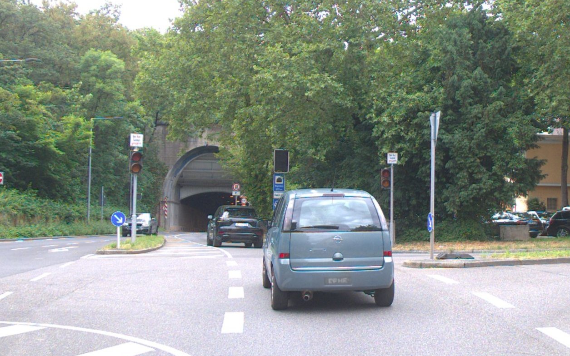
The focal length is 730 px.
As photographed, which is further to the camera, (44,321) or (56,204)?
(56,204)

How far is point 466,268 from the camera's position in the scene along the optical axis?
15.3m

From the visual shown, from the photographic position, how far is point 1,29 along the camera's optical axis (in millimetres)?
58756

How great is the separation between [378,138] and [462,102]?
4886 mm

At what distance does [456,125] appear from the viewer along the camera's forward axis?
2778 cm

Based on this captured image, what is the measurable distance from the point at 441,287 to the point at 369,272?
3.44 meters

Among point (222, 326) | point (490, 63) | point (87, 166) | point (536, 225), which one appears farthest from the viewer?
point (87, 166)

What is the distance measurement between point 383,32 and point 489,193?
7.66 metres

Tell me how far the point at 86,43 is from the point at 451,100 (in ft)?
147

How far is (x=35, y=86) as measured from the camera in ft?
167

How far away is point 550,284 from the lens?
1205cm

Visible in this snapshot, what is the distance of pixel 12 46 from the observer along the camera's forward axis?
57.2 m

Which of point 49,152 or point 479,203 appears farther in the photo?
point 49,152

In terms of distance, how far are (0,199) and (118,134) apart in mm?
24924

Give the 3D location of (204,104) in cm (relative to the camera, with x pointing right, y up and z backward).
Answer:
(-470, 411, -4375)

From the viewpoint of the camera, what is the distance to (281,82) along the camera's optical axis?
101 feet

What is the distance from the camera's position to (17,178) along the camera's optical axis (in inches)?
1853

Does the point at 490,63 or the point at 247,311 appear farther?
the point at 490,63

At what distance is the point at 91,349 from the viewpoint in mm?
7605

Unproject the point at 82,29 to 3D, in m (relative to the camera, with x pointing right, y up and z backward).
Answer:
(-17.96, 12.66, -67.65)

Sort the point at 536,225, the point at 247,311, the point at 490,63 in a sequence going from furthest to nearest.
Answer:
the point at 536,225, the point at 490,63, the point at 247,311

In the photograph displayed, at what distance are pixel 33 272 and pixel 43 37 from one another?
161 ft

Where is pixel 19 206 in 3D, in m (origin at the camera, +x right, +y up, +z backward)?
(-14.48, -1.51, -41.69)
